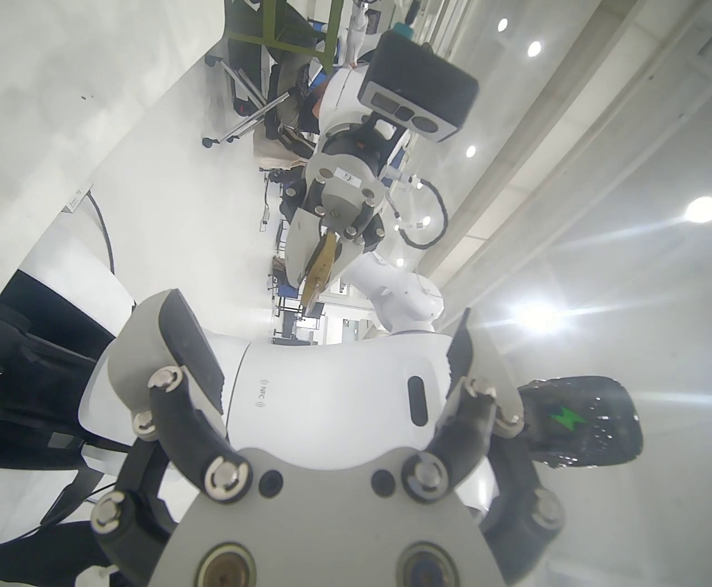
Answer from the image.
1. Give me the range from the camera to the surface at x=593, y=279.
3291 mm.
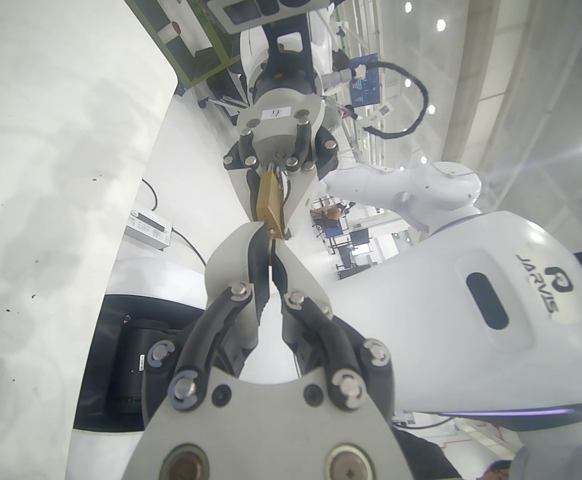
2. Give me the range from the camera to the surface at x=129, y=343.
594 mm.
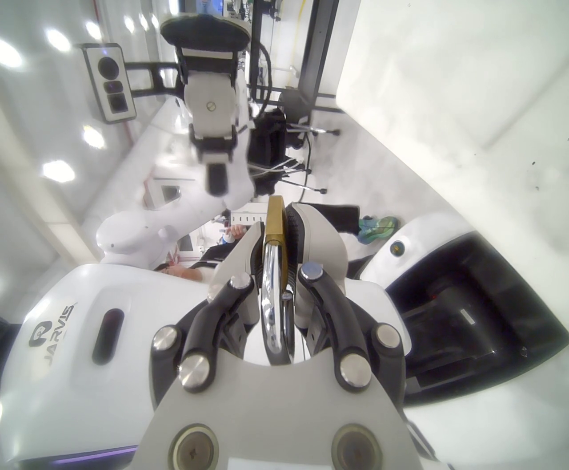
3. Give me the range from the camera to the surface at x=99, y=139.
3489 mm.
